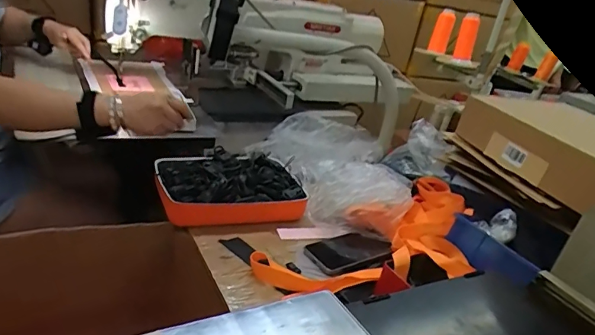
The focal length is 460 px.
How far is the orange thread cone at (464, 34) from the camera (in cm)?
117.8
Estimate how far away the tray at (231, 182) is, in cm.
86.3
